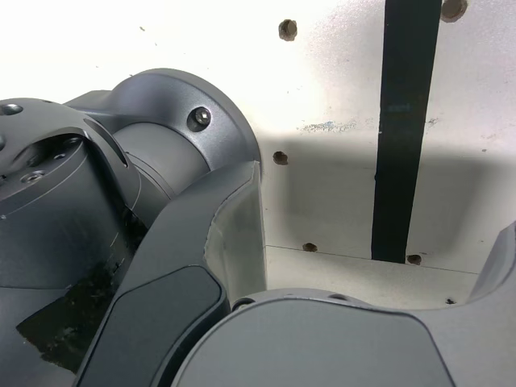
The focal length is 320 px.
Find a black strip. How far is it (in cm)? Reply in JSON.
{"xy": [411, 27], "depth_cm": 12.5}
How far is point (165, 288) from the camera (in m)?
0.07
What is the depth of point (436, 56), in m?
0.13
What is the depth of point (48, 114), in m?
0.11
